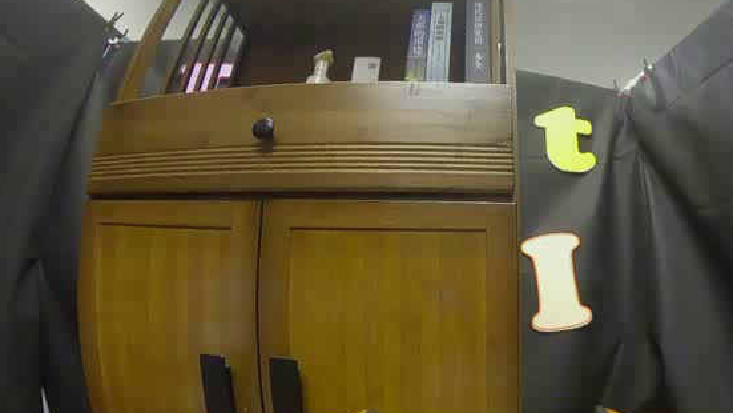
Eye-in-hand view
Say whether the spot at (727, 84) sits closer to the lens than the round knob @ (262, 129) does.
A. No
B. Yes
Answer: A.
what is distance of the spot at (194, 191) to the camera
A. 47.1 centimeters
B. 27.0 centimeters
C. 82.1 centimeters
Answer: A.
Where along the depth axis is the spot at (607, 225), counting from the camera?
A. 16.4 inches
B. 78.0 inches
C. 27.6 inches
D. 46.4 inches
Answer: D.
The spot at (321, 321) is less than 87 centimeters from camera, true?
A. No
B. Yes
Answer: B.
